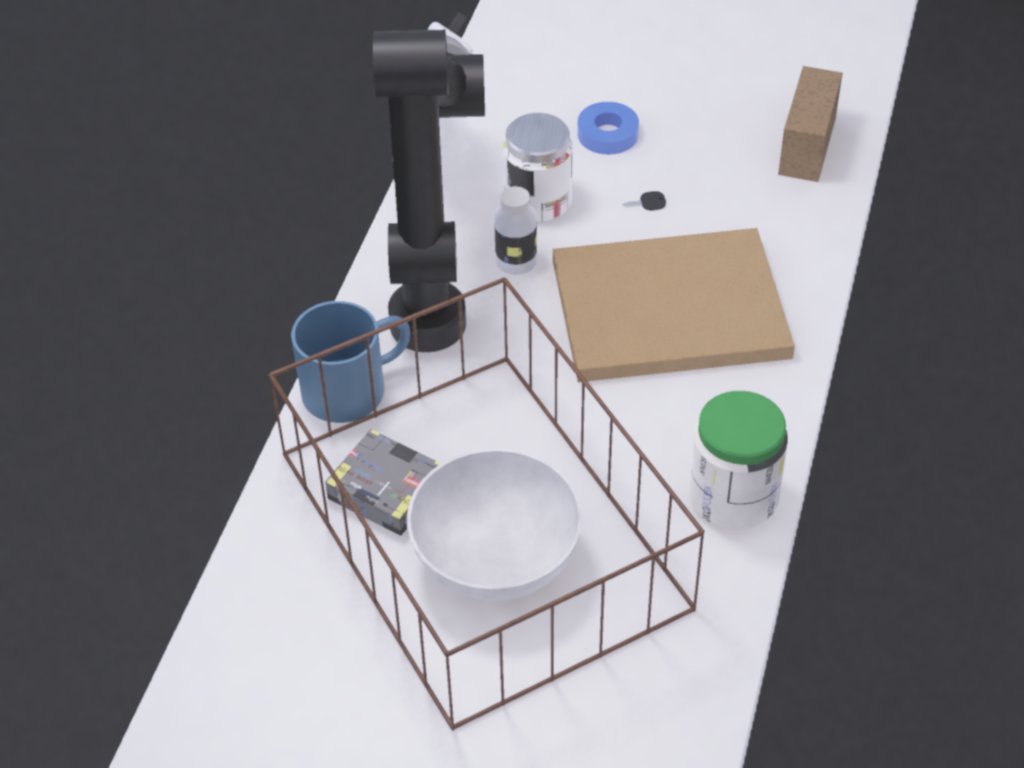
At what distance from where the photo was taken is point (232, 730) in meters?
1.57

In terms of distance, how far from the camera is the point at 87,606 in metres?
2.39

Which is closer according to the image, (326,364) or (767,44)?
(326,364)

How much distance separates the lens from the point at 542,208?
195.6 centimetres

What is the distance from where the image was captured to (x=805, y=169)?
2.00 meters

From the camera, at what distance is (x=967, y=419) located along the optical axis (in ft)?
8.46

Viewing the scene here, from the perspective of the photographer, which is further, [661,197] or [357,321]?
[661,197]

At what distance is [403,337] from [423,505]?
0.21m

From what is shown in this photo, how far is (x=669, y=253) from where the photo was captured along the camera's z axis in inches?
75.35

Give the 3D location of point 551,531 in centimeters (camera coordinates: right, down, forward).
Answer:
(3.7, 13.7, 168.3)

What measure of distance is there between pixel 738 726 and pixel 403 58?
2.173ft

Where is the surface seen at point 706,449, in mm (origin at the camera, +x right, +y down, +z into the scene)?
(176, 59, 1642)

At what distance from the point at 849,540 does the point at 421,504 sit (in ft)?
3.11

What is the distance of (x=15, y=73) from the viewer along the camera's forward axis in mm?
3119

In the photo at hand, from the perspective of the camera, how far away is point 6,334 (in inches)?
106.88

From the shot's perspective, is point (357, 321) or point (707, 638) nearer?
point (707, 638)

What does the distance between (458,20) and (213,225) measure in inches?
40.94
